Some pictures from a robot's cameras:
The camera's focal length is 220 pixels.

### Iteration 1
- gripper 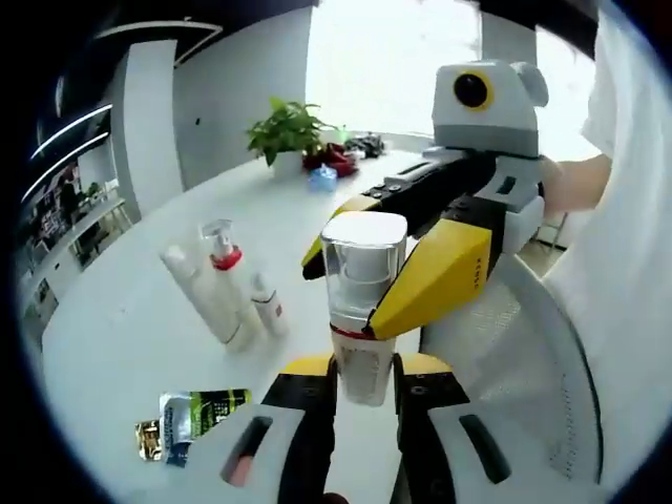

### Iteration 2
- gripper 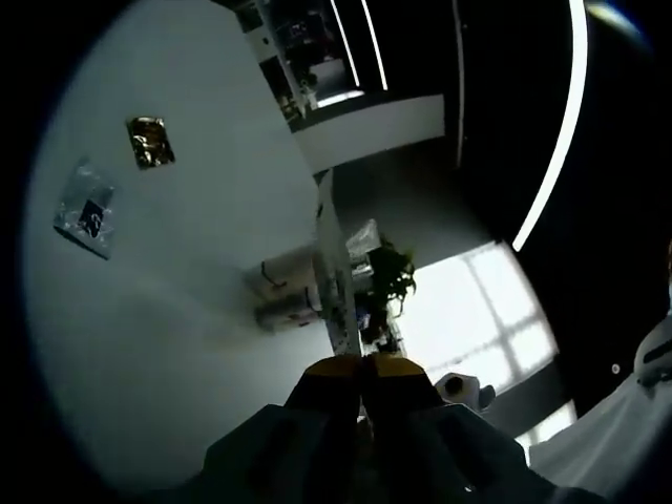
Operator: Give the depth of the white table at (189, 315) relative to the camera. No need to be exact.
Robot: 15 centimeters from the camera.
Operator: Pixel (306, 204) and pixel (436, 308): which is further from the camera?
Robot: I'd go with pixel (436, 308).
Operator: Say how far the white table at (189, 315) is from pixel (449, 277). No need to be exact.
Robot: 260 centimeters
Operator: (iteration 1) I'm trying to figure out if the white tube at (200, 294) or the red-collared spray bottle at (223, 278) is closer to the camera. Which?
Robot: The nearer one is the white tube.
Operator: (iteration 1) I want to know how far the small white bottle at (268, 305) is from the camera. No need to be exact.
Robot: Depth: 25 centimeters.
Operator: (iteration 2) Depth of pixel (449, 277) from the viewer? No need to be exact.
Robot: The camera is 244 centimeters from pixel (449, 277).
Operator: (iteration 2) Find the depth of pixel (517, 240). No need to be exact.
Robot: The camera is 207 centimeters from pixel (517, 240).
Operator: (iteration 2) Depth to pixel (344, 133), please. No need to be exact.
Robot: The depth is 248 centimeters.
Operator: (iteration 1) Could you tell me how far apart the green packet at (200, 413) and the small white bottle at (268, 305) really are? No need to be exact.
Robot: About 18 centimeters apart.
